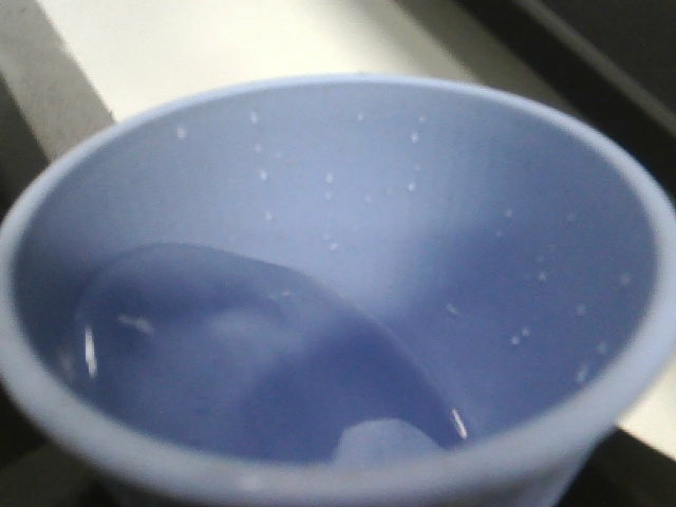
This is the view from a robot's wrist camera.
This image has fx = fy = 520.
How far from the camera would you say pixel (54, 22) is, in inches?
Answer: 23.9 inches.
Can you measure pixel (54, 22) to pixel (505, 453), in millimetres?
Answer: 703 millimetres.
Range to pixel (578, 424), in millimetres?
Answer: 60 millimetres.
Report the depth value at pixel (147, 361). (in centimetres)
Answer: 10.5 centimetres.
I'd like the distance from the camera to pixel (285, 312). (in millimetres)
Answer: 125 millimetres.
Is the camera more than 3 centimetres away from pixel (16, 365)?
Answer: Yes.
